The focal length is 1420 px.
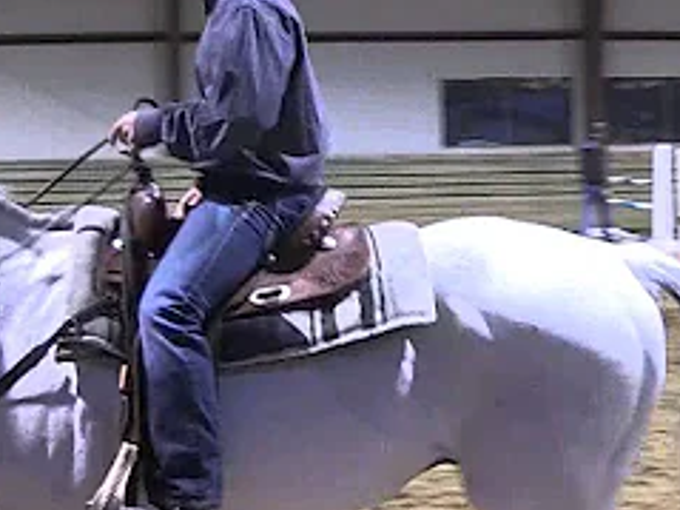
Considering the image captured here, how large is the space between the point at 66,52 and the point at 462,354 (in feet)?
52.8

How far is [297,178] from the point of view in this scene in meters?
3.04

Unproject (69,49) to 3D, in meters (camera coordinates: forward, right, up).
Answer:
(18.62, -3.46, 2.64)

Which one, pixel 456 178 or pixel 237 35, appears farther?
pixel 456 178

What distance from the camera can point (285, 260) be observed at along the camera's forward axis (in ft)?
10.4

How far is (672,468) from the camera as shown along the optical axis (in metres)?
6.55

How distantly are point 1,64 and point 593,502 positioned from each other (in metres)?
16.5

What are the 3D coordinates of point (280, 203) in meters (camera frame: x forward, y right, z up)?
(3.05, -0.12, 0.11)

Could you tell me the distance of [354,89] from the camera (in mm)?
18971

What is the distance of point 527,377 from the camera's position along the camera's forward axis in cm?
320

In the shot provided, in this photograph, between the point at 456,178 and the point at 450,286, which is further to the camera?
the point at 456,178

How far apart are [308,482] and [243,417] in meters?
0.22

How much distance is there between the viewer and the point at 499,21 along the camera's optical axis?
62.4 feet

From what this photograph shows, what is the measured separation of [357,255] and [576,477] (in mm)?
702

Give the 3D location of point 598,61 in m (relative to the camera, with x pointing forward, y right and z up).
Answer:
(18.93, 3.50, 2.62)

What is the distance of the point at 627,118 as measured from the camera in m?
19.2

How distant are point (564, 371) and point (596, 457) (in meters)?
0.21

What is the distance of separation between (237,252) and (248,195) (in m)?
0.13

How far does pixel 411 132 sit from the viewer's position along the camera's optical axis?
62.9 ft

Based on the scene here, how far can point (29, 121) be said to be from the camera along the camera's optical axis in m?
18.7

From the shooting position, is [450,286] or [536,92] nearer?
[450,286]
